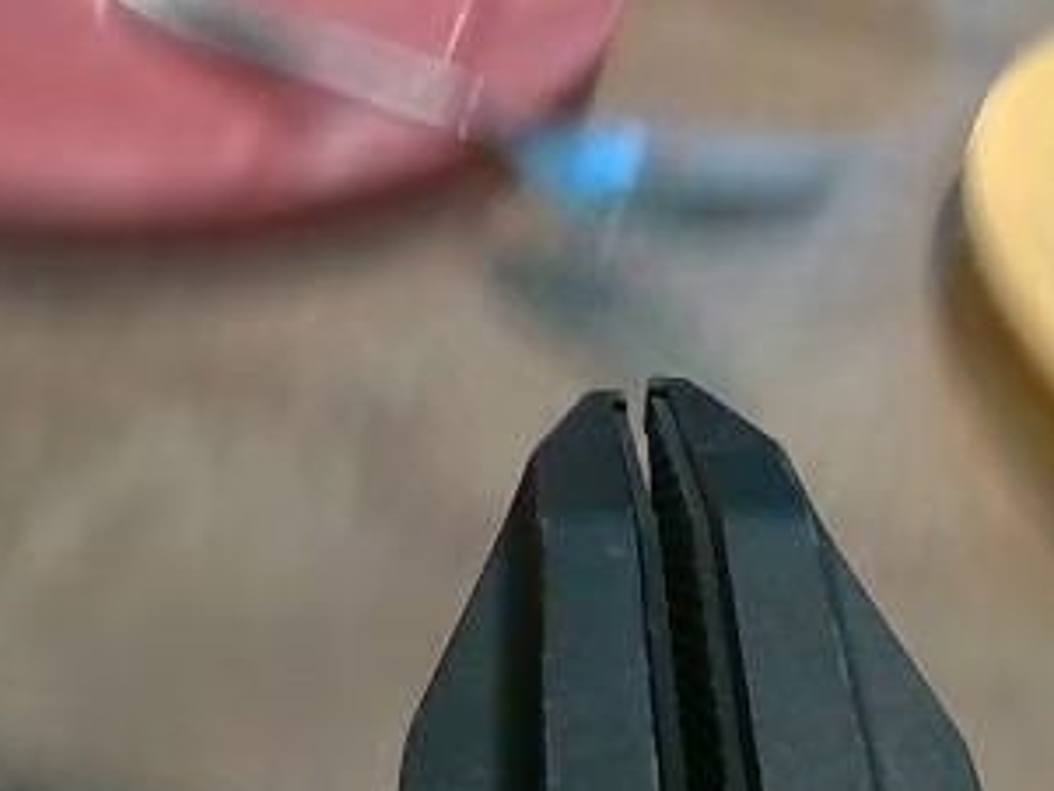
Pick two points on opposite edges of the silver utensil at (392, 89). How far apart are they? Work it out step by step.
True size ≈ 13.4 cm
Endpoints: (138, 16), (807, 210)
Size in the image = √((807 − 138)² + (210 − 16)²) = 697 px
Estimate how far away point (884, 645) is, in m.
0.078
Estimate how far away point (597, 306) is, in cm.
22.6
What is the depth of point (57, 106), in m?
0.251
